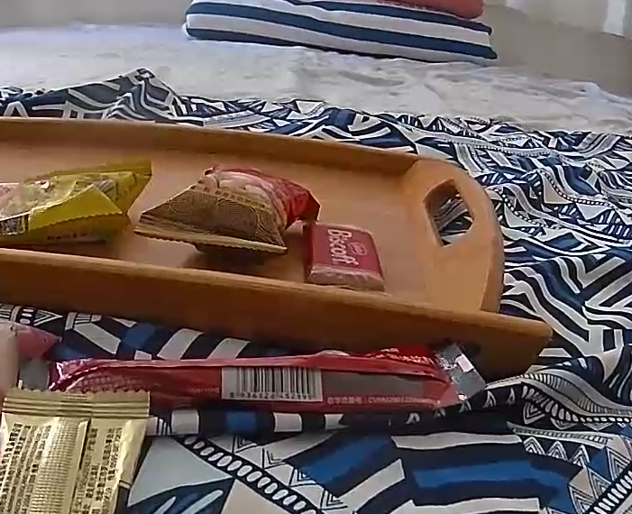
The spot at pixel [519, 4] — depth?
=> 164.4 cm
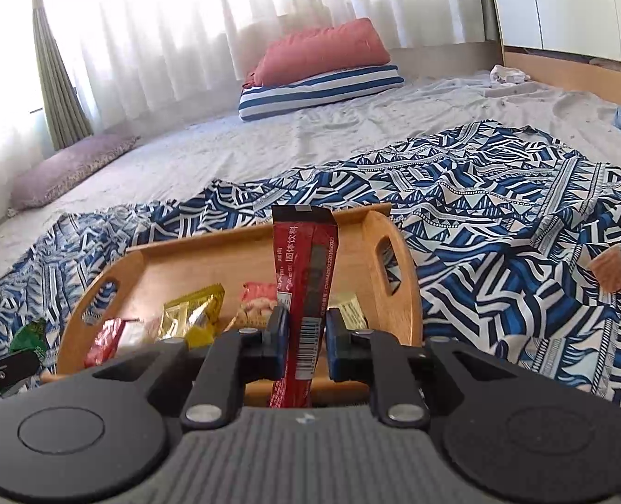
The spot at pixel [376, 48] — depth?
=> 115.8 cm
